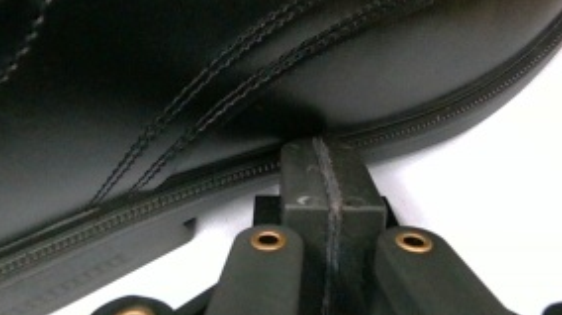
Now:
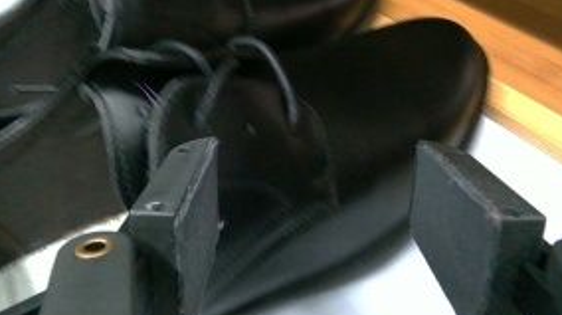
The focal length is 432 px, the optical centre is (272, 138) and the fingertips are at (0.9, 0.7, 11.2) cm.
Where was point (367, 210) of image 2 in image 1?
[469, 30]
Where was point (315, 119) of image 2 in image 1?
out of view
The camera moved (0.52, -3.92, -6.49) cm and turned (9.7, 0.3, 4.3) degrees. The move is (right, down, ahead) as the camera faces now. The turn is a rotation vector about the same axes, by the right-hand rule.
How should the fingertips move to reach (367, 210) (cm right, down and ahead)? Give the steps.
Match in image 1: (469, 30)
Lens distortion: small
Without the rotation = (469, 30) rotated by (-9.7, -0.3, -4.3) degrees = (455, 92)
Shift in y = 92 - 210 = -118 px
Pixels from centre = 92 - 138 = -46 px
Depth = (focal length · move down - pixels from centre · move ahead) / shift = (432 · (-3.92) - (-46) · (-6.49)) / (-118) = (-1693.44 - 298.54) / (-118) = -1991.98 / (-118) = 16.9 cm
Right of the camera = (x - centre x) · depth / focal length = (367 - 272) · 16.9 / 432 = 3.7 cm
Down from the camera = (y - centre y) · depth / focal length = (210 - 138) · 16.9 / 432 = 2.8 cm
From the fingertips = (right, down, depth) - fingertips = (3.7, 2.8, 16.9) - (0.9, 0.7, 11.2) = (2.8, 2.1, 5.7) cm
Between the fingers? no
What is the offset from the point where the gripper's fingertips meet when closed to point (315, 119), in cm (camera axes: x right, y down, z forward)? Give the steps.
Match in image 1: out of view, so can't triangulate
Depth ≈ 17.2 cm
Right of the camera = (x - centre x) · depth / focal length = (315 - 272) · 17.2 / 432 = 1.7 cm
Down from the camera = (y - centre y) · depth / focal length = (119 - 138) · 17.2 / 432 = -0.8 cm
From the fingertips = (right, down, depth) - fingertips = (1.7, -0.8, 17.2) - (0.9, 0.7, 11.2) = (0.8, -1.5, 6.0) cm
Between the fingers? no
